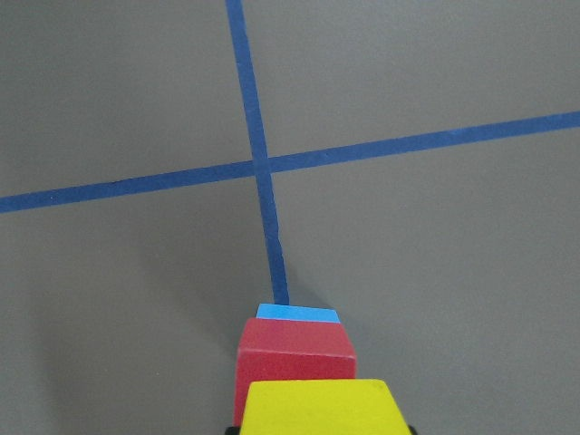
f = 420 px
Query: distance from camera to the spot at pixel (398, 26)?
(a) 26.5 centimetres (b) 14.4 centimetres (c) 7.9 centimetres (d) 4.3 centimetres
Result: (a)
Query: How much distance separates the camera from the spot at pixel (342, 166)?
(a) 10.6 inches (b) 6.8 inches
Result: (a)
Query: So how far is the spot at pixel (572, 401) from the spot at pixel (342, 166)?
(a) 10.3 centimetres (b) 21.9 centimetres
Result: (b)
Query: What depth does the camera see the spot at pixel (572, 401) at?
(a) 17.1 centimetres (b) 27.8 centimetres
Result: (b)
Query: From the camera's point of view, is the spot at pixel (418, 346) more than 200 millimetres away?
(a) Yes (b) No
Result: (a)
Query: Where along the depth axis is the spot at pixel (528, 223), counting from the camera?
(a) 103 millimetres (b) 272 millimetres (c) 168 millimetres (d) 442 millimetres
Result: (b)
